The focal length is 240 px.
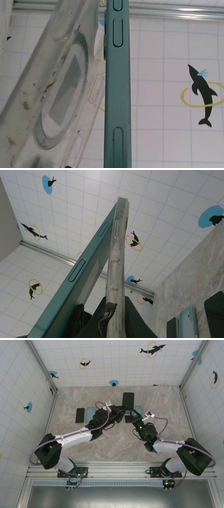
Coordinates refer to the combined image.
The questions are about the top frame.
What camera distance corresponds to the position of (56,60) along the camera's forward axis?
3.36 inches

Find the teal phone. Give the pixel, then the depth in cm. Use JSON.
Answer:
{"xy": [116, 107], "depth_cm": 7.2}

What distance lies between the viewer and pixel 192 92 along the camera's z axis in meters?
0.695

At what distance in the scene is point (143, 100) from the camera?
2.245ft

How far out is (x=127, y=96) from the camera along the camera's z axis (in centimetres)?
7.3

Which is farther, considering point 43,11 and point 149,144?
point 43,11

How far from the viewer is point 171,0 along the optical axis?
2.379 ft

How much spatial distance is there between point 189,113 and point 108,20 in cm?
64.1

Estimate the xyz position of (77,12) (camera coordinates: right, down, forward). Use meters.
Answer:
(-0.013, -0.027, 0.091)

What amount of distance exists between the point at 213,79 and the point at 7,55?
2.011ft

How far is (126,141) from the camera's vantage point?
2.72 inches

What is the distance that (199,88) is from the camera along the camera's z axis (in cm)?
70.0

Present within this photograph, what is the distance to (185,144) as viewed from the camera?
65.1cm

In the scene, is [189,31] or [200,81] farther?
[189,31]

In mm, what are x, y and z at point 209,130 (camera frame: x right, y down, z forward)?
(272, 131, 663)

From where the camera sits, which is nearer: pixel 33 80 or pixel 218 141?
pixel 33 80

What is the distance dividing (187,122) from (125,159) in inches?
25.34
